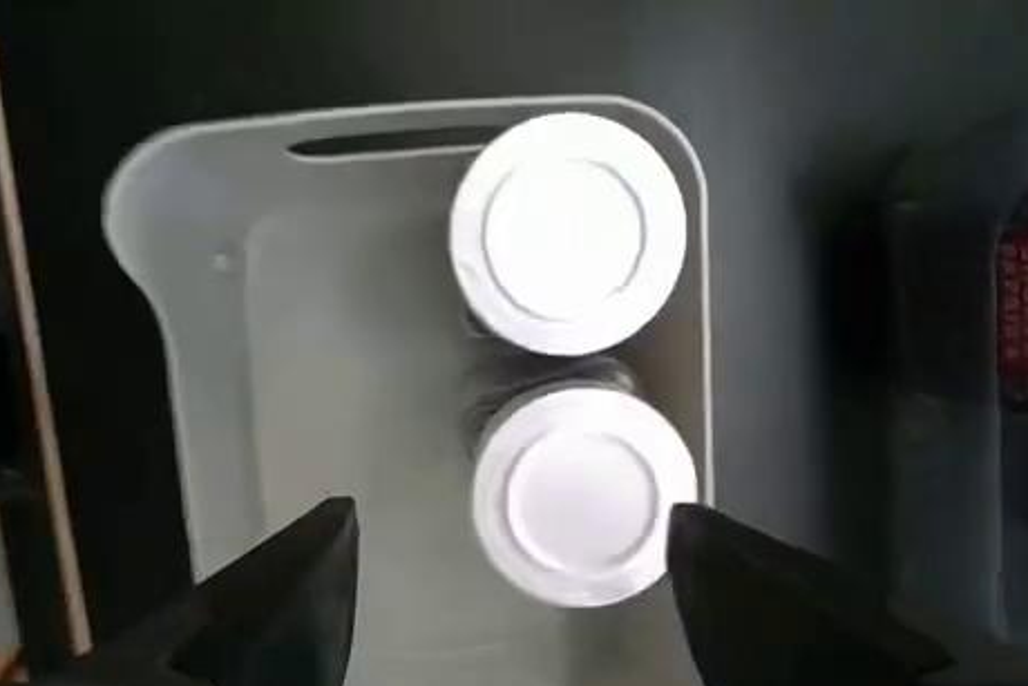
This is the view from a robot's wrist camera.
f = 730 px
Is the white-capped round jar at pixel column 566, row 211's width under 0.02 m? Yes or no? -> no
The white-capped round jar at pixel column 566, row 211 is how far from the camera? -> approximately 14.1 cm
